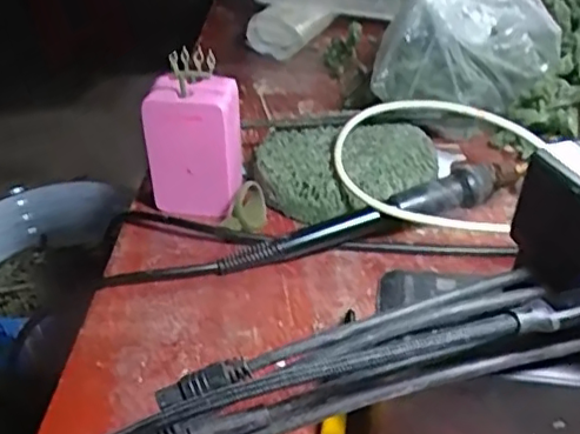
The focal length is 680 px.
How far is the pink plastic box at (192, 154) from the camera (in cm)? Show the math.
Endpoints: (212, 75), (212, 218)
Real size ≈ 8.1 cm
Apparent size = 218 - 75 = 143 px
Distance = focal length × real size / apparent size = 680 × 8.1 / 143 = 38.5 cm
